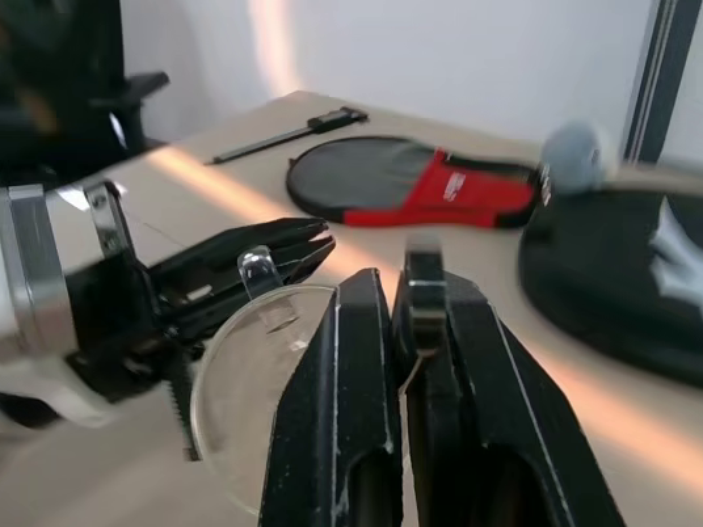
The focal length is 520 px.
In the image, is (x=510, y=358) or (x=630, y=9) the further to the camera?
(x=630, y=9)

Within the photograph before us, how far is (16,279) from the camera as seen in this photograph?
16.1 centimetres

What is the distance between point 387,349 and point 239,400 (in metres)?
0.112

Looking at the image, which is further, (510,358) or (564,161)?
(564,161)

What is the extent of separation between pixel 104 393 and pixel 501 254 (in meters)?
0.346

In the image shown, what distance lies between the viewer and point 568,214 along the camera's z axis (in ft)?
1.517

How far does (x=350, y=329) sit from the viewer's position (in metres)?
0.073

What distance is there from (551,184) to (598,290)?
154 millimetres

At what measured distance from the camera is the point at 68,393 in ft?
0.706

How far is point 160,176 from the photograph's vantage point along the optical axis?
659mm

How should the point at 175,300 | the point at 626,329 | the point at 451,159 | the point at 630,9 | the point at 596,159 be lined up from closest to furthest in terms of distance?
1. the point at 175,300
2. the point at 626,329
3. the point at 596,159
4. the point at 451,159
5. the point at 630,9

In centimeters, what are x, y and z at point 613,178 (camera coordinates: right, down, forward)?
(24.9, -8.1, 49.0)

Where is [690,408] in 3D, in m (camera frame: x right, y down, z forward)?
(0.211, 0.090, 0.327)

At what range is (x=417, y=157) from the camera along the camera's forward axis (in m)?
0.587

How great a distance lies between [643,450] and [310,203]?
357 mm

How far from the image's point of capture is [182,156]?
27.71 inches

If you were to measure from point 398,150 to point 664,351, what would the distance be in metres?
0.363

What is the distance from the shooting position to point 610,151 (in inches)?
19.28

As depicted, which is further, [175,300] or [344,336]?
[175,300]

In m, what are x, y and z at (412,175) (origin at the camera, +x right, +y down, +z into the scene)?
(0.066, -0.096, 0.557)

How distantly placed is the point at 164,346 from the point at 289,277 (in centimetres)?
6.4

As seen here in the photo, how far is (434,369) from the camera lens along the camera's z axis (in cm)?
6.8

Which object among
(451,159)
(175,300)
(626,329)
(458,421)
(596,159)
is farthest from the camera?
(451,159)
